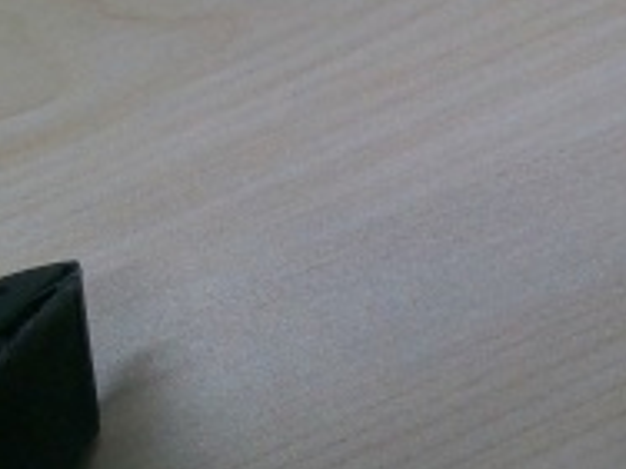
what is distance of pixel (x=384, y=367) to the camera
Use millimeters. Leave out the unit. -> 101
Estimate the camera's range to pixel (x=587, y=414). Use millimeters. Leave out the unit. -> 95
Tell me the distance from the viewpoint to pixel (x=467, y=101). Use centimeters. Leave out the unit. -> 12.0
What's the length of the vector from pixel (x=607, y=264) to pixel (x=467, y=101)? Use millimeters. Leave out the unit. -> 36
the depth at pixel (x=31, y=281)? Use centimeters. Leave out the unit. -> 8.4
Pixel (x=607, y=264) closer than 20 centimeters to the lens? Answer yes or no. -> yes
